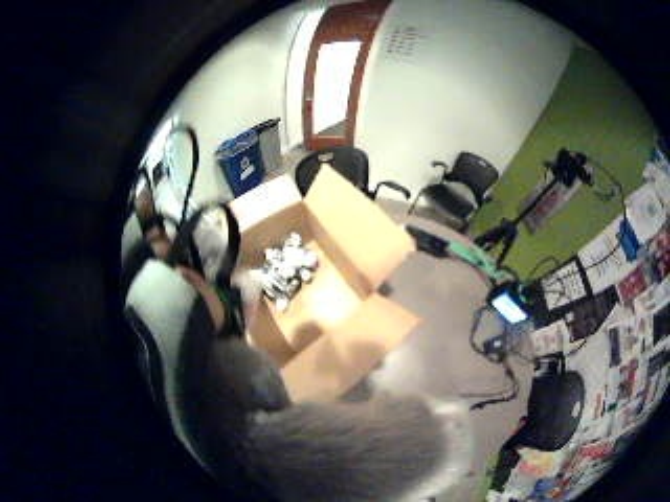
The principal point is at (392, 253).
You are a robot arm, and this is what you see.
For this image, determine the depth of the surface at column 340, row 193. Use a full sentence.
Seen from the camera, the surface at column 340, row 193 lies at a depth of 0.241 m.
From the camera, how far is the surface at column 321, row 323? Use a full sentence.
Relative to the camera, the surface at column 321, row 323 sits at a depth of 0.317 m.
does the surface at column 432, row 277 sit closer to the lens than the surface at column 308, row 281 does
No
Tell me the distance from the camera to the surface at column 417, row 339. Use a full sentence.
The surface at column 417, row 339 has a depth from the camera of 0.374 m.
